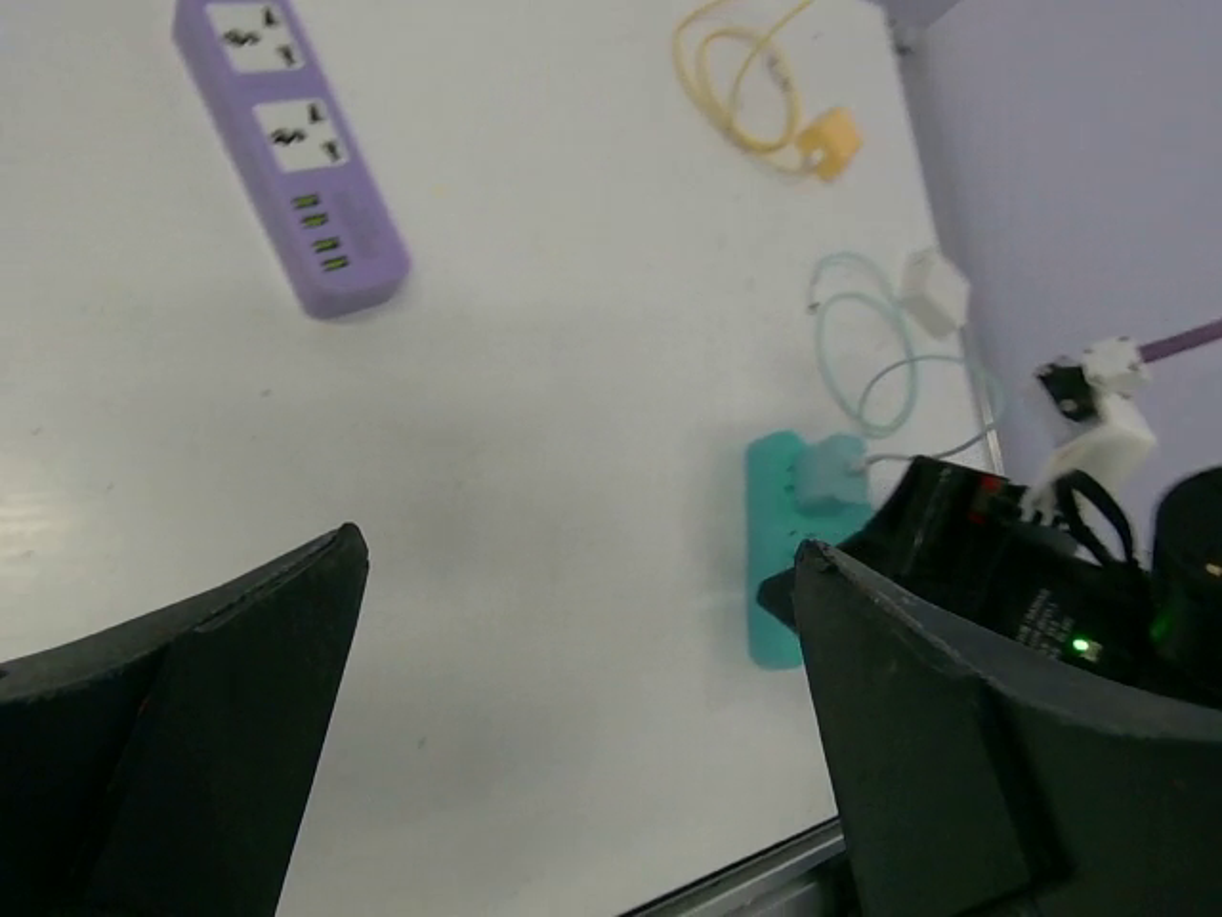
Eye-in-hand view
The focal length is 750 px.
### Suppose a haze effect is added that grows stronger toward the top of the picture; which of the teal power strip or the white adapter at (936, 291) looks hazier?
the white adapter

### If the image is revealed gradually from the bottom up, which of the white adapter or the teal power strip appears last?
the white adapter

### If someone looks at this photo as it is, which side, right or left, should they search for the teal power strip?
right

